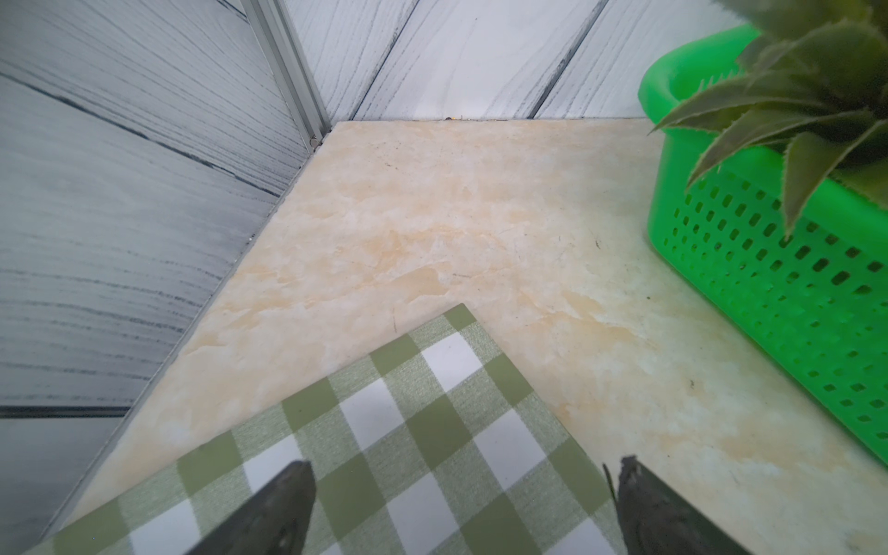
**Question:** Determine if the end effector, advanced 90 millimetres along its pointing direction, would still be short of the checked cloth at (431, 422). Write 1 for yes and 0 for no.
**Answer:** 0

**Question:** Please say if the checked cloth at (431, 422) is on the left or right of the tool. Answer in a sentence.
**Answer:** Horizontally, the checked cloth at (431, 422) is offset from the gripper to the left.

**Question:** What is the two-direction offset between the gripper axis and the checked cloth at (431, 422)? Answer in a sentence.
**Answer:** In the end effector's frame, pointing the fingers straight at the checked cloth at (431, 422) calls for a shift of 11 millimetres to the left and 33 millimetres down.

